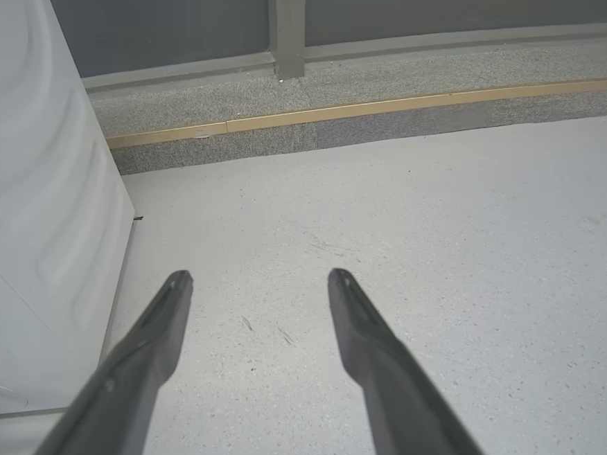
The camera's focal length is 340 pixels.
Work out whether the point at column 372, row 23 or the point at column 179, row 411 is the more distant one.
A) the point at column 179, row 411
B) the point at column 372, row 23
B
From the camera, how far is the point at column 399, row 118?
A) 9.6 inches
B) 19.4 inches
C) 39.1 inches
D) 78.8 inches
C
In three-dimensional space, how far apart are the point at column 539, row 323 and the point at column 433, row 260?
A) 2.0 inches
B) 7.4 inches
C) 4.8 inches
D) 3.1 inches
B
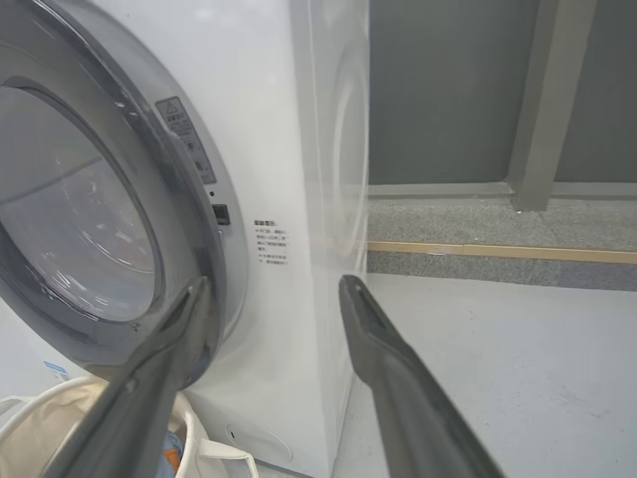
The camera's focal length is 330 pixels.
Work out whether the point at column 20, row 238 or the wooden strip at column 527, row 252 is the more distant one.
A) the wooden strip at column 527, row 252
B) the point at column 20, row 238
A
From the camera, how far is the door at column 63, row 212?
A) 16.9 inches
B) 40.4 inches
C) 10.9 inches
D) 26.1 inches
A
In three-dimensional space, how far apart are the point at column 348, row 100 and the wooden strip at column 527, row 252?
A) 18.7 inches
B) 29.8 inches
B
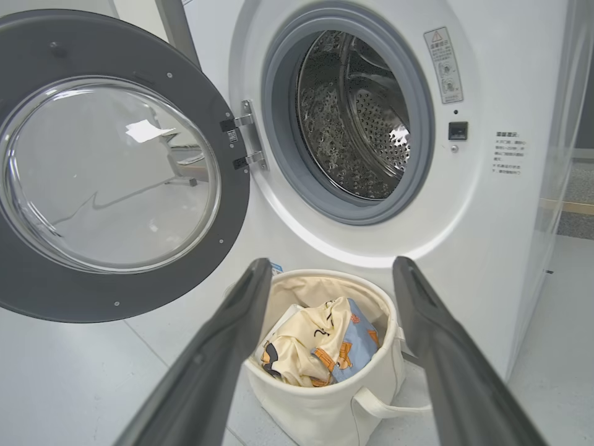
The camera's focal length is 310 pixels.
Work out whether the cream basket at column 315, row 408 or the white washing machine at column 495, row 197 is the more distant one.
A) the cream basket
B) the white washing machine
A
From the camera, how far is the point at column 43, row 239?
A) 18.2 inches
B) 9.5 inches
C) 2.6 inches
D) 5.0 inches
A
In three-dimensional space, how far apart are the cream basket at column 315, row 408 and the white washing machine at column 495, row 197?
A) 7.2 inches
B) 14.0 inches
B
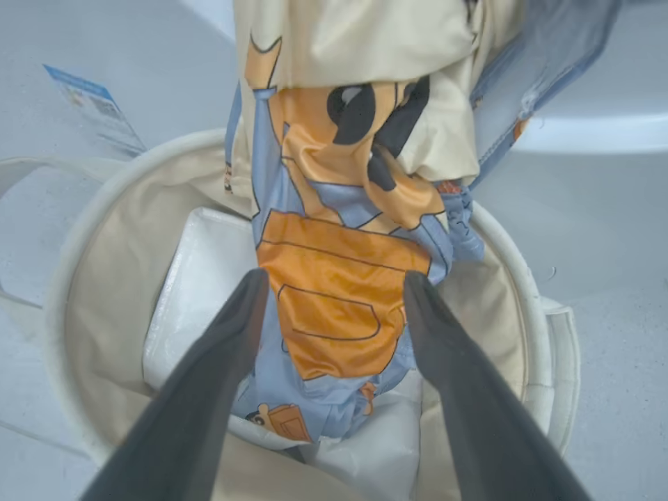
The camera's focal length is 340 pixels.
Work out whether the basket at column 106, row 277 or the clothes at column 350, row 173 is the more distant one.
A) the basket
B) the clothes
A
From the camera, how far is the point at column 373, row 115?
A) 3.8 inches
B) 16.4 inches
C) 6.2 inches
D) 10.1 inches
C
In three-dimensional space, how far apart are the point at column 169, row 319 and the clothes at column 350, row 173?
A) 3.6 inches
B) 7.4 inches
C) 1.7 inches
D) 0.8 inches
B
